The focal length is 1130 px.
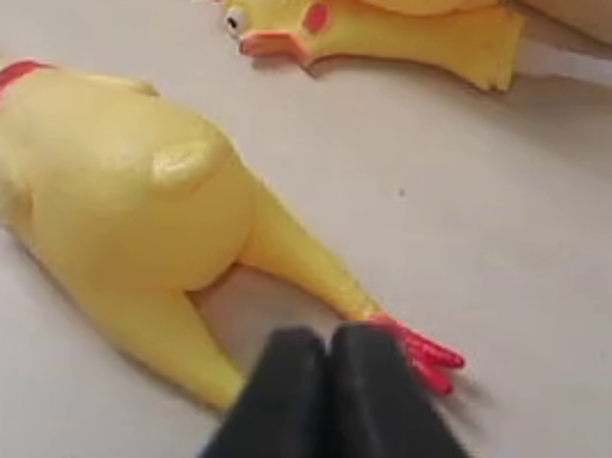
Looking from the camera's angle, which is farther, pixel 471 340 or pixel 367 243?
pixel 367 243

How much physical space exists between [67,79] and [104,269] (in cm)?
8.3

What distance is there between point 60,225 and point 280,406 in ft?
1.128

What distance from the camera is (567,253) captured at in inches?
18.76

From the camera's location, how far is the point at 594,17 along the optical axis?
54.0 centimetres

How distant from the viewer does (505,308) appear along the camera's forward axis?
1.512 feet

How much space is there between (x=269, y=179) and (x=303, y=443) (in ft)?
1.359

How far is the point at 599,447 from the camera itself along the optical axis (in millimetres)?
423

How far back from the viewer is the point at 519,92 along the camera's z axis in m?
0.536

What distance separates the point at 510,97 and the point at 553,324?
0.128m

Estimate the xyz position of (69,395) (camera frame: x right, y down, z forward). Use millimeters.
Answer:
(-90, 63, 444)

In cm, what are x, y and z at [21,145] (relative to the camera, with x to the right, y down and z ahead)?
(-11.1, -3.3, 44.2)

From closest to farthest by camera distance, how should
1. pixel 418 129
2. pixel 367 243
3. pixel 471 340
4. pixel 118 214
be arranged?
pixel 118 214
pixel 471 340
pixel 367 243
pixel 418 129

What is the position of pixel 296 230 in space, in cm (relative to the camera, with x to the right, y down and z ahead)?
(-0.4, 0.0, 46.0)

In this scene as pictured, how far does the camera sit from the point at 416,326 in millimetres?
457

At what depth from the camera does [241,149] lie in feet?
1.701

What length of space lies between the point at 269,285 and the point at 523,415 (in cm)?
11.4

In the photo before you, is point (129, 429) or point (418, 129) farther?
point (418, 129)

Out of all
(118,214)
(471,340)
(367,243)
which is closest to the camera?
(118,214)

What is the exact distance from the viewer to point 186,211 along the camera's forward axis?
0.417m

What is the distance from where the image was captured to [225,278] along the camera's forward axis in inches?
18.61

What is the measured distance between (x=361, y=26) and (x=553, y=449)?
22.0cm

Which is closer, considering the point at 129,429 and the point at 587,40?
the point at 129,429
